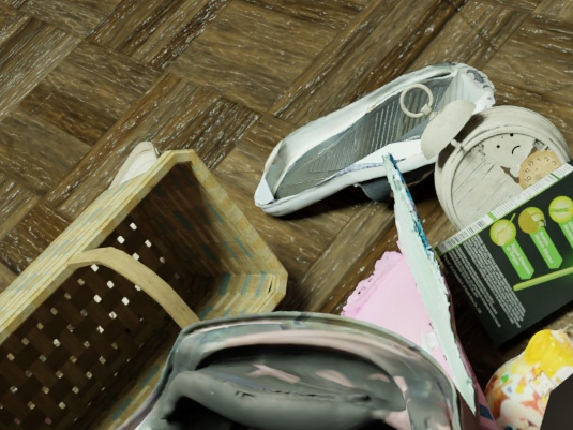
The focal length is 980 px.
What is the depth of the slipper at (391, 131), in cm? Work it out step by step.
Opposite edges: (256, 205), (493, 86)
Real size across the line of sight ≈ 22.7 cm
Size in the image = √((493 - 256)² + (205 - 86)²) = 265 px
Depth = focal length × real size / size in the image = 980 × 22.7 / 265 = 83.9 cm
